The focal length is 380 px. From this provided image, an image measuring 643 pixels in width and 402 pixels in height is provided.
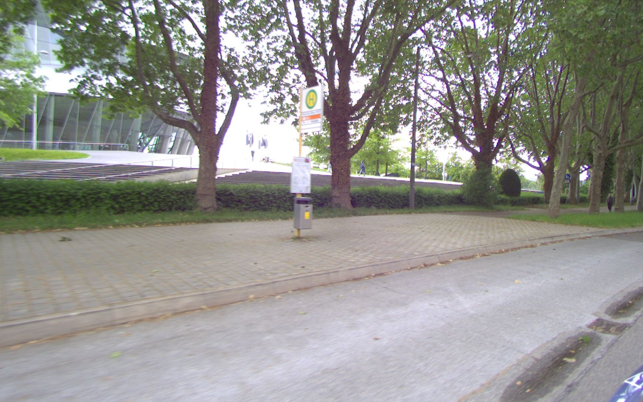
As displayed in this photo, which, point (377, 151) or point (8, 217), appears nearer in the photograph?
point (8, 217)

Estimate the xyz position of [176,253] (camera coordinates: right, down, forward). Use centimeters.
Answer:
(-251, 88, 676)

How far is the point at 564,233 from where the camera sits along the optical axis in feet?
39.3

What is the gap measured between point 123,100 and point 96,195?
5.17 metres

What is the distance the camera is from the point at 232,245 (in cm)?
767

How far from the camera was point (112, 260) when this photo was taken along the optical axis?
19.8ft

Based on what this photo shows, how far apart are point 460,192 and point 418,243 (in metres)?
20.0

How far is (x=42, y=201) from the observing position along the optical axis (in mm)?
11159

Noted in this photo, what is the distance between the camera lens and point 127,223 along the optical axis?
10927 mm

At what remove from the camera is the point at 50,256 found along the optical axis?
622 centimetres

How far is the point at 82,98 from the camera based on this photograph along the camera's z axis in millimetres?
16505

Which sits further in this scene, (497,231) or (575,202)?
(575,202)

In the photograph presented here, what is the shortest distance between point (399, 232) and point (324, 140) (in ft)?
48.0

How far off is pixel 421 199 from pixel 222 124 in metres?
13.7

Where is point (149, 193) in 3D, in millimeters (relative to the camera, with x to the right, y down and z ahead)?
(-5823, -256, 13145)

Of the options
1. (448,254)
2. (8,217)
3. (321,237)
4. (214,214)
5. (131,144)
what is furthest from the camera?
(131,144)

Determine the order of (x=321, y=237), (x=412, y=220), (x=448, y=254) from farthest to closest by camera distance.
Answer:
(x=412, y=220) > (x=321, y=237) > (x=448, y=254)

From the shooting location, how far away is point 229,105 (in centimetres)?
1520

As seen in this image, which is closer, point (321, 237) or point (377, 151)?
point (321, 237)

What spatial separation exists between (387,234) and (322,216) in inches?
224

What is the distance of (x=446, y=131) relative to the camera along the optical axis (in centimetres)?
3227

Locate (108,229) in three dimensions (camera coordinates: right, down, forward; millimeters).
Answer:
(-5393, 701, 9879)

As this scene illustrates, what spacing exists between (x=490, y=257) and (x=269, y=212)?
29.3 feet
